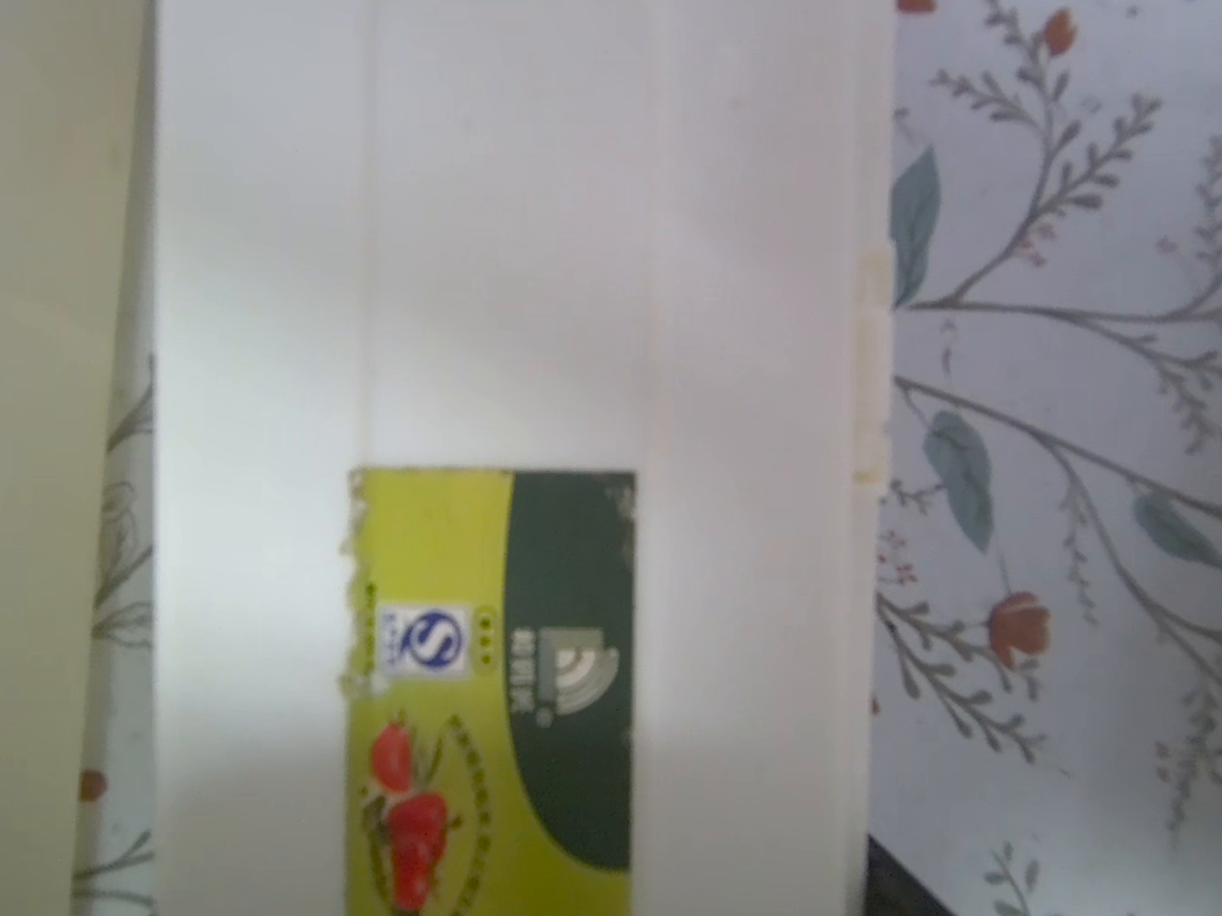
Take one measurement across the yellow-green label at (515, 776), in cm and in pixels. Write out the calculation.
Physical size ≈ 2.8 cm
Edge pixels: (348, 775), (630, 778)
Size in pixels = √((630 - 348)² + (778 - 775)²) = 282 px
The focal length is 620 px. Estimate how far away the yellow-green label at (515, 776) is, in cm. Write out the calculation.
Distance from the camera = focal length × physical size / size in pixels = 620 × 2.8 / 282 = 6.2 cm
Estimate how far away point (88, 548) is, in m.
0.096
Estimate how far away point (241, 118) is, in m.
0.062
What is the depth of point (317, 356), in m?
0.061
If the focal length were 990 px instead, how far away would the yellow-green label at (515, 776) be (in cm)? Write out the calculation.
Distance from the camera = focal length × physical size / size in pixels = 990 × 2.8 / 282 = 9.8 cm
